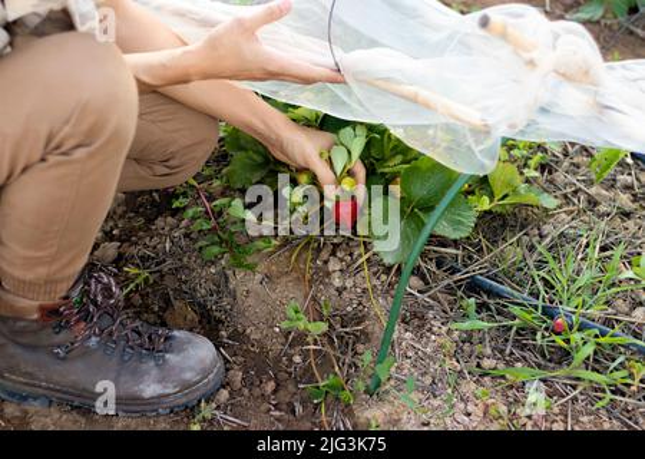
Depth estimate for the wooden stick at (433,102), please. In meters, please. About 1.86m
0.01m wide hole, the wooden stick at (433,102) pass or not No
